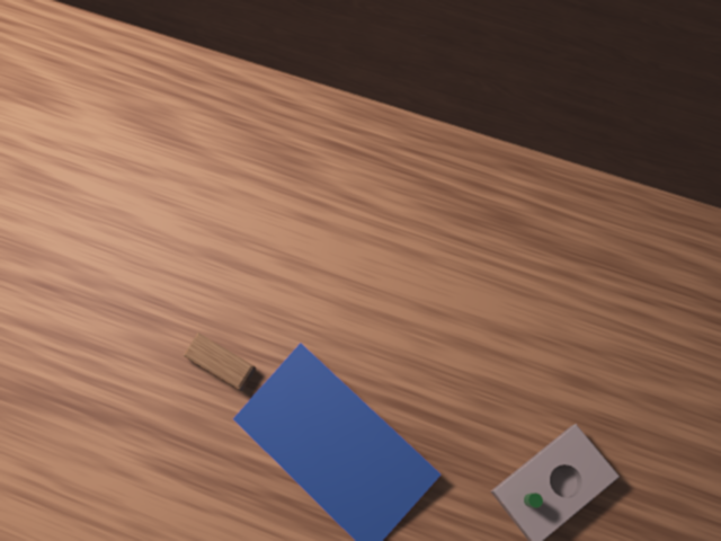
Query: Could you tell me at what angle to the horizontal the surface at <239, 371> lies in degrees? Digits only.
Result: 1
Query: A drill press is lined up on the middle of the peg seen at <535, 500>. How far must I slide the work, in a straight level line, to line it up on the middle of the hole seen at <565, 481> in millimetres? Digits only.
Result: 23
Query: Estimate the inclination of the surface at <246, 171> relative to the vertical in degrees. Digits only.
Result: 90
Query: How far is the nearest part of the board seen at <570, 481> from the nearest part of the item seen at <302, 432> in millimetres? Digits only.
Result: 31
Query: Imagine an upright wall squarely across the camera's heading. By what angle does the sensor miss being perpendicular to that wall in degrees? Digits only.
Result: 17
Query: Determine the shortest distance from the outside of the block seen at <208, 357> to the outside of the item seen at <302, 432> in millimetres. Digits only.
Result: 7
